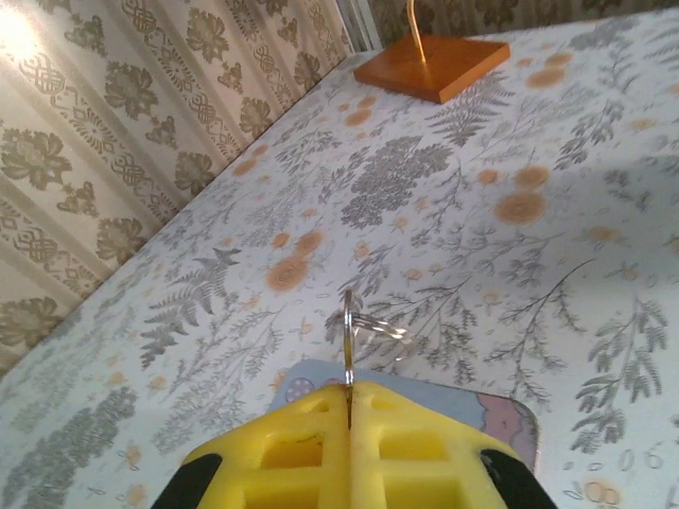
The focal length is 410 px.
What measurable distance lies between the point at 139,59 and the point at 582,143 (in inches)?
20.72

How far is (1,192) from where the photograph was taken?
1.482 ft

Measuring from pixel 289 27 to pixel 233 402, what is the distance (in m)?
0.612

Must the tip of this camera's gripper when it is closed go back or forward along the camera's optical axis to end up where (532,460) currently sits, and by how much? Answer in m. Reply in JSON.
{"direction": "forward", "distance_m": 0.062}

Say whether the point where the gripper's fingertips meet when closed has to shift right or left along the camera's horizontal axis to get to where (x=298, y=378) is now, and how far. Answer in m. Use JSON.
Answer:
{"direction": "left", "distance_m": 0.026}

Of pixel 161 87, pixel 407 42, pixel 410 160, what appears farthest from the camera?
pixel 407 42

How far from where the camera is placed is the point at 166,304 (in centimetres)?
45.0

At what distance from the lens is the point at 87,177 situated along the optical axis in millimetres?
510

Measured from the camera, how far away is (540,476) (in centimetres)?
21.5

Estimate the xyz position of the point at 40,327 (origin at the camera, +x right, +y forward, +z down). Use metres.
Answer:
(-0.373, 0.504, 0.089)

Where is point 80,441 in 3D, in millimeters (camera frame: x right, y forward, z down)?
(-231, 358, 164)

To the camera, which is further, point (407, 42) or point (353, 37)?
point (353, 37)

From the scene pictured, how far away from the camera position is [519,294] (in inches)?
11.54

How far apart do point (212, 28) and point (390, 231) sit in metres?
0.432

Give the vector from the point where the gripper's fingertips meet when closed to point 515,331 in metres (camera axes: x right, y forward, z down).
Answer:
(0.113, 0.182, 0.017)

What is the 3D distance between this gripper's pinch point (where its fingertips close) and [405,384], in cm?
11.1

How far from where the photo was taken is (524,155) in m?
0.392

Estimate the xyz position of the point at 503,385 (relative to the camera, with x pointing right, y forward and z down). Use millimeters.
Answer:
(99, 254, 81)

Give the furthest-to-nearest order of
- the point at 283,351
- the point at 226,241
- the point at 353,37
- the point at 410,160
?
the point at 353,37 > the point at 226,241 > the point at 410,160 > the point at 283,351

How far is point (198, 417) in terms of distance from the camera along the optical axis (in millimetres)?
328

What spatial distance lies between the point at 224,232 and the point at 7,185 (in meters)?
0.239

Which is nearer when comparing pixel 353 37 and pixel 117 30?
pixel 117 30

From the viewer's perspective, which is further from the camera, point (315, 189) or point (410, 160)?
point (315, 189)

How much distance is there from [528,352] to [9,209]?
0.544 m

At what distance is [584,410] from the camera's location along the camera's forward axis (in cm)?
22.7

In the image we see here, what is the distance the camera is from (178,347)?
1.295 feet

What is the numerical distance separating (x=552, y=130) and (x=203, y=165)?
469 mm
